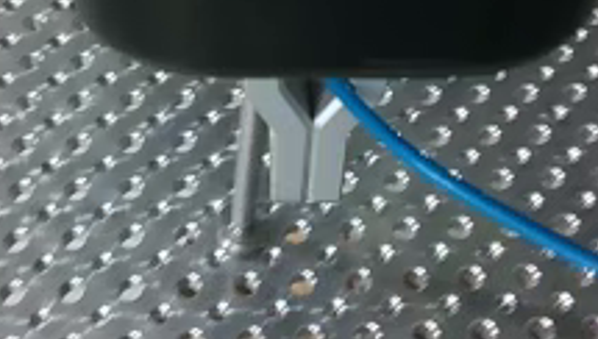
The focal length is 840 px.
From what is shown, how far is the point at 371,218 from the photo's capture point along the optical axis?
12.38 inches

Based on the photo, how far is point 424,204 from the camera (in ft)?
1.053

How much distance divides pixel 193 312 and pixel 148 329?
16 millimetres

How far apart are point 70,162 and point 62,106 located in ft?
0.084

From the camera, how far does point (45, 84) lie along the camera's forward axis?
1.076ft

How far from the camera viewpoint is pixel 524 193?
0.326m

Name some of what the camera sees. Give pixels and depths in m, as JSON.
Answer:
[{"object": "thin post", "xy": [246, 182], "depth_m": 0.268}]

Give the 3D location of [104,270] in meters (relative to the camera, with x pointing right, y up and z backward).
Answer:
(-0.068, -0.035, -0.293)

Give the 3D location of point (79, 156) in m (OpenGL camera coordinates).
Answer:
(-0.083, 0.005, -0.313)

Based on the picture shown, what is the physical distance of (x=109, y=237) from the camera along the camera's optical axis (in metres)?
0.299

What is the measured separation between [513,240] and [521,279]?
0.014m

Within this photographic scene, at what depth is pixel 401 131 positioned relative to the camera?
33.6cm

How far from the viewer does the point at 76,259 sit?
0.293m

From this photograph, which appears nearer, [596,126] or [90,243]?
[90,243]

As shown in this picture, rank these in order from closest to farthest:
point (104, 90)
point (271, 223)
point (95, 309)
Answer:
point (95, 309) < point (271, 223) < point (104, 90)

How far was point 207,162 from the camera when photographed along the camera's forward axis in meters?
0.320

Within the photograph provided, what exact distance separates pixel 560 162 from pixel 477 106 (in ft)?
0.126

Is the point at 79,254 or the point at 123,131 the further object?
the point at 123,131
